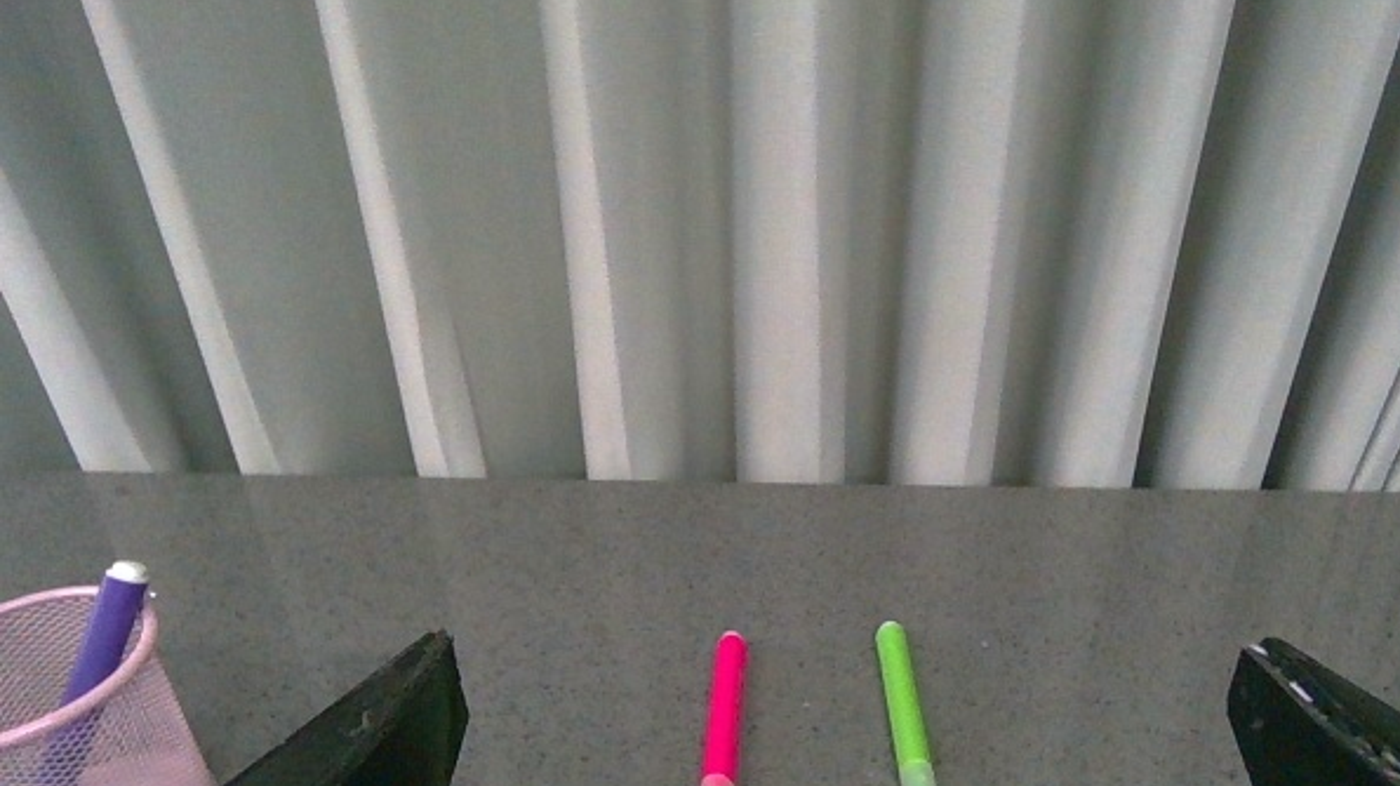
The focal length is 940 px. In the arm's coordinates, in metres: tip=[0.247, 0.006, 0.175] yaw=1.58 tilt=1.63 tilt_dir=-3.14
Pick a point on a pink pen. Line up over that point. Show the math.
Pink pen: at (718, 765)
Going straight down, the gripper lands: below the image
Offset right in the image ≈ -0.030 m
Offset up in the image ≈ 0.230 m
Image right, in the arm's axes = (cos(yaw), sin(yaw)) = (cos(1.58), sin(1.58)) = (-0.009, 1.000)
Image up, in the arm's axes = (-sin(yaw), cos(yaw)) = (-1.000, -0.009)
Move = offset right · image right + offset up · image up = -0.030 · (-0.009, 1.000) + 0.230 · (-1.000, -0.009) = (-0.230, -0.032) m
Target = tip + move = (0.247, 0.006) + (-0.230, -0.032) = (0.017, -0.026) m
Length of the move = √((-0.230)² + (-0.032)²) = 0.232 m
Already lined up (within 0.02 m)? 0.232 ≥ 0.02, so no
